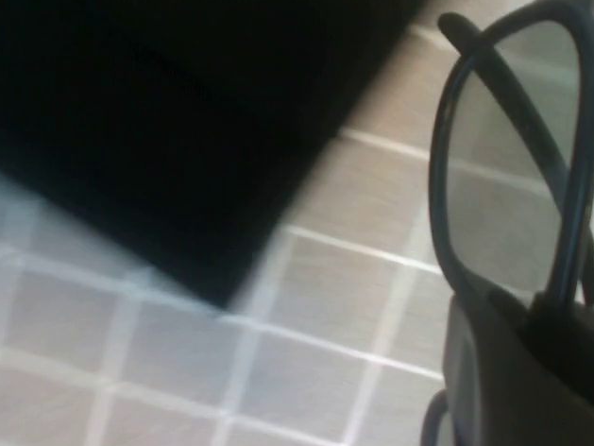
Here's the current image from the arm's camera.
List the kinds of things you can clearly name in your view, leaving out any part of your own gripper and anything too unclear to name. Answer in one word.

Tiles

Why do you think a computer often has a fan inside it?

A fan moves air through the computer to keep its parts from overheating.

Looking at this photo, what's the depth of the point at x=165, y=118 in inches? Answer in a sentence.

It's 8.0 inches away.

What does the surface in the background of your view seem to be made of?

Tiles with pale grout

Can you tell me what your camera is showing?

A blurry view of a black, straight-edged object on a greyish tiled surface, with a dark looped shape at the right edge.

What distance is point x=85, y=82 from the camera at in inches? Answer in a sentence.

Its depth is about 7.9 inches.

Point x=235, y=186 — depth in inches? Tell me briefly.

Somewhere near 8.1 inches.

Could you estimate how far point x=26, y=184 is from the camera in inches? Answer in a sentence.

It's about 8.3 inches away.

